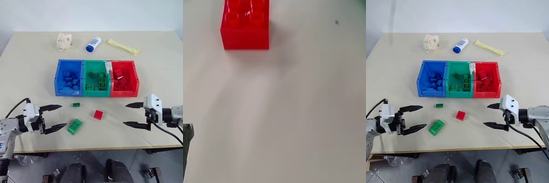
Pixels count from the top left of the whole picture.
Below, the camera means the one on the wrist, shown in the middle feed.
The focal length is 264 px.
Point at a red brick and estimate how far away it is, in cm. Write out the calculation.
Pixel: (245, 21)
Opposite edges: (221, 23), (269, 22)
Apparent size = √((269 − 221)² + (23 − 22)²) = 48 px
Physical size ≈ 3.3 cm
Distance from the camera = focal length × physical size / apparent size = 264 × 3.3 / 48 = 18.1 cm
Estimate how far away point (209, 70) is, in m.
0.187
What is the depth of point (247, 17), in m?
0.185
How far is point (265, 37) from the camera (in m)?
0.184
